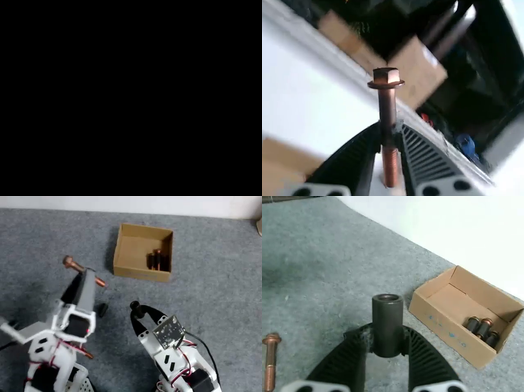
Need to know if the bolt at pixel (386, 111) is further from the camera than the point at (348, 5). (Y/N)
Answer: N
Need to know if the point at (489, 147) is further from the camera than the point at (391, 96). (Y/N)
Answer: Y
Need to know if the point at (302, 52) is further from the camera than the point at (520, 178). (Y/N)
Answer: N
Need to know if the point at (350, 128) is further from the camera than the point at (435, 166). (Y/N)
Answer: Y
